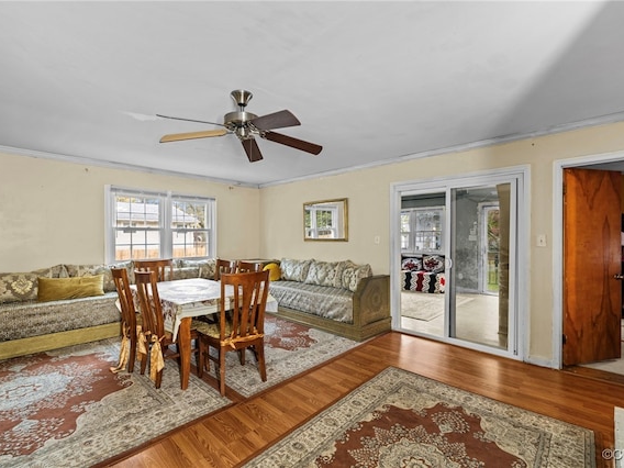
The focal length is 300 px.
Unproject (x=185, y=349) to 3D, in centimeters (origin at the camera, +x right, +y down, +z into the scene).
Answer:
(-107, 98, 260)

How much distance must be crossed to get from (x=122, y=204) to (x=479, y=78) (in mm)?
4998

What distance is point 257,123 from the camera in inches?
84.2

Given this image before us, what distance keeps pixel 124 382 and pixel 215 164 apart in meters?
3.07

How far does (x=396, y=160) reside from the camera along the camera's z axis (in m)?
4.27

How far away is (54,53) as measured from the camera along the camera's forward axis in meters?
1.88

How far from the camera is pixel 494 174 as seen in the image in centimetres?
343

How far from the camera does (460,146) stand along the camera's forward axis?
11.9ft

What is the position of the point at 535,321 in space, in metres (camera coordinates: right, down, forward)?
(2.38, 0.93, 3.16)

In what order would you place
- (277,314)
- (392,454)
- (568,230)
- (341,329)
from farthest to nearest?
(277,314)
(341,329)
(568,230)
(392,454)

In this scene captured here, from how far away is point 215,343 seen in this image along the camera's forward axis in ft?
8.75

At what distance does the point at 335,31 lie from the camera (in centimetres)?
165

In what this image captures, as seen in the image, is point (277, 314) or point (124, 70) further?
point (277, 314)

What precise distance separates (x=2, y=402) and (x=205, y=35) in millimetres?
3161

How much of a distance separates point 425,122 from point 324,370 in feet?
8.76

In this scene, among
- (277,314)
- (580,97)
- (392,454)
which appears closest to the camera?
(392,454)

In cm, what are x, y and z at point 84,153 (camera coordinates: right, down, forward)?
(-306, -108, 416)

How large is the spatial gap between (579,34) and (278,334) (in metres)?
3.98

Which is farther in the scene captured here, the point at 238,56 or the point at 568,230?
the point at 568,230

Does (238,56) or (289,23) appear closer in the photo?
(289,23)

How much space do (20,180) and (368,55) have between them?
4608mm

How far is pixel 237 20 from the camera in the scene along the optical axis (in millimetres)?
1571

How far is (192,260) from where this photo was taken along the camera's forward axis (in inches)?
218
